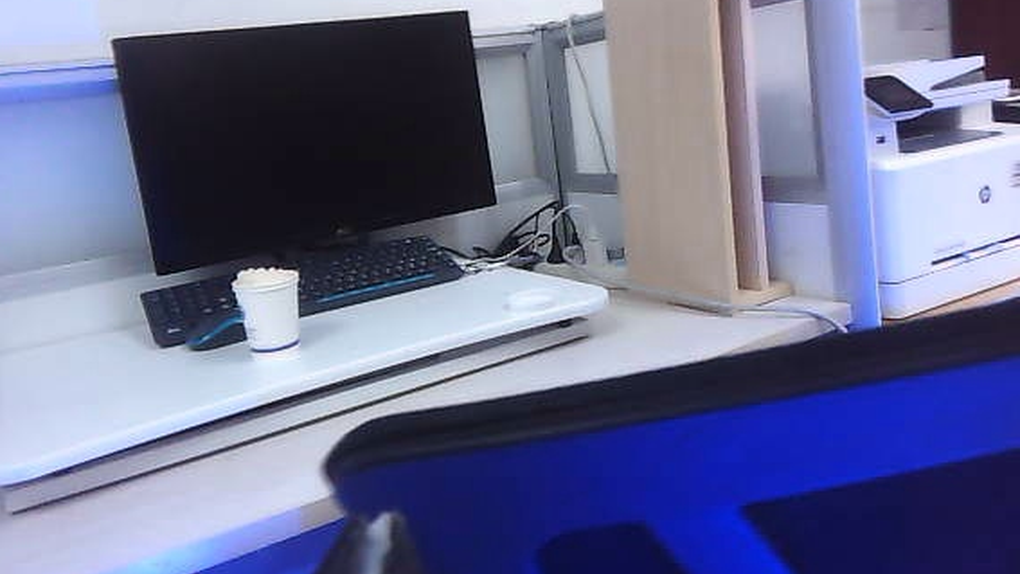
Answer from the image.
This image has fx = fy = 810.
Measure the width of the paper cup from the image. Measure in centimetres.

6.3cm wide.

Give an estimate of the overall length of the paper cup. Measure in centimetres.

close to 9.3cm

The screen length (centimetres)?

It comes to about 53.4cm.

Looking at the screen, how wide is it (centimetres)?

Approximately 31.7cm.

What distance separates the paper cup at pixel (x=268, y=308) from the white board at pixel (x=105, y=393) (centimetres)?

Approximately 18.6cm.

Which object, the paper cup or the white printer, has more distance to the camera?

I'd go with the white printer.

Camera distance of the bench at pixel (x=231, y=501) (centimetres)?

I'd estimate 68.9cm.

